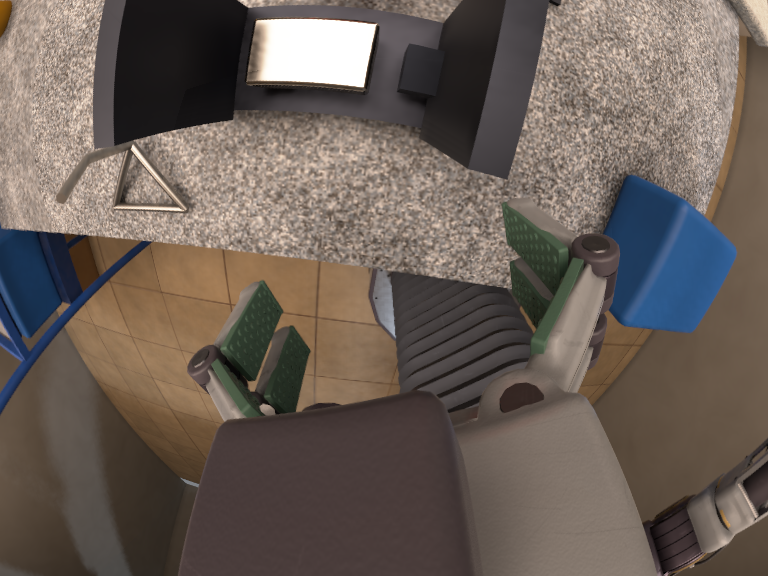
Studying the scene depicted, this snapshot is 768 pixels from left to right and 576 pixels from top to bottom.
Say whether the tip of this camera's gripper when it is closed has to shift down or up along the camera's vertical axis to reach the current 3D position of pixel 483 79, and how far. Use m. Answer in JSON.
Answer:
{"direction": "up", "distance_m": 0.091}

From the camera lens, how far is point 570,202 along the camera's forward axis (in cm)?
31.3

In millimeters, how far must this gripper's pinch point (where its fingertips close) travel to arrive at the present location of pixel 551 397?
99

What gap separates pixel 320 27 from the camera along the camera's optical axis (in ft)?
0.50

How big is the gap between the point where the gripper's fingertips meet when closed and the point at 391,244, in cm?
21.6

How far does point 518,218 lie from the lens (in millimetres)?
100

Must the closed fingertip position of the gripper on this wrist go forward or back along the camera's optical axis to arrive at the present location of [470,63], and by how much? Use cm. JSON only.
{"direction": "back", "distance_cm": 1.9}

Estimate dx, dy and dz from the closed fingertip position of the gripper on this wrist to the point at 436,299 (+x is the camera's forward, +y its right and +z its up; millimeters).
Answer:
(546, 119, -28)

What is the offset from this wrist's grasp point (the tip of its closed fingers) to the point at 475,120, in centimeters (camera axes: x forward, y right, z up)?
(-2.6, 3.6, 7.3)

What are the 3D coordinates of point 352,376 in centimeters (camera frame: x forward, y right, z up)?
(163.1, -18.1, -51.0)

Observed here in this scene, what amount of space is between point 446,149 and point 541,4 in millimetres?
99

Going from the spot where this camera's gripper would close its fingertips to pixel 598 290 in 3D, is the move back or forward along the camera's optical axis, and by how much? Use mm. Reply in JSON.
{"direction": "back", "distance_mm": 72}

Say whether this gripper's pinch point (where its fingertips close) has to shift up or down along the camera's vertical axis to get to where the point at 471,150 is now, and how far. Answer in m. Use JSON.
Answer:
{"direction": "up", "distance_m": 0.059}

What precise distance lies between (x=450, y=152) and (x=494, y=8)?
8.3 cm

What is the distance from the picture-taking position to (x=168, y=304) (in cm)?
132.3

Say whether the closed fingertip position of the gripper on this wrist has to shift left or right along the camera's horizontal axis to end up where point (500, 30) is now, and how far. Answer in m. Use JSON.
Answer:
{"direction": "right", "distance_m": 0.044}

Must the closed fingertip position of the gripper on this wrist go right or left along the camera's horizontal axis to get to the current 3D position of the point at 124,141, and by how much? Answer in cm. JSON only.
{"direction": "left", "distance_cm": 14.9}

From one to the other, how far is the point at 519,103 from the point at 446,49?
12.5 centimetres

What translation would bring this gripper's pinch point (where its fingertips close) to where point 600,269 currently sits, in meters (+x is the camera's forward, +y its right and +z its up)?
(-0.070, 0.056, 0.005)

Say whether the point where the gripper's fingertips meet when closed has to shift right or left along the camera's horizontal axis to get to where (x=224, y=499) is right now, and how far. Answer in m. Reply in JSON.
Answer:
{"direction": "left", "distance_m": 0.022}
